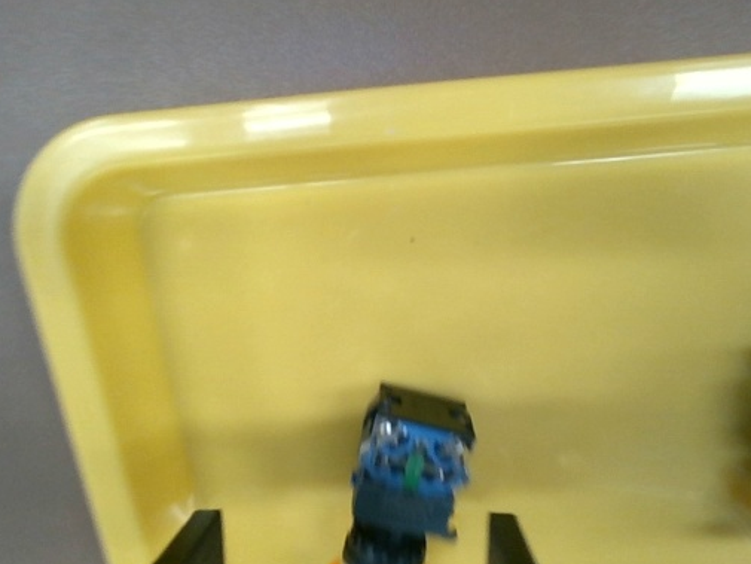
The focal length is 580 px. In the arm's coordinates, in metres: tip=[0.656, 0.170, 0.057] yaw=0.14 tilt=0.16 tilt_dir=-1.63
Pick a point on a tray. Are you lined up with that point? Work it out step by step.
Tray: pixel (591, 256)
Spot straight below the gripper: (366, 484)
Error right in the image ≈ 0.078 m
Error up in the image ≈ 0.071 m
Image right, in the arm's axes = (cos(yaw), sin(yaw)) = (cos(0.14), sin(0.14)) = (0.990, 0.140)
Image up, in the arm's axes = (-sin(yaw), cos(yaw)) = (-0.140, 0.990)
Move = error right × image right + error up × image up = 0.078 × (0.990, 0.140) + 0.071 × (-0.140, 0.990) = (0.067, 0.081) m
New position = tip + move = (0.656, 0.170) + (0.067, 0.081) = (0.723, 0.251) m
Distance to move = √(0.067² + 0.081²) = 0.105 m
Lined up (within 0.02 m)? 0.105 ≥ 0.02, so no
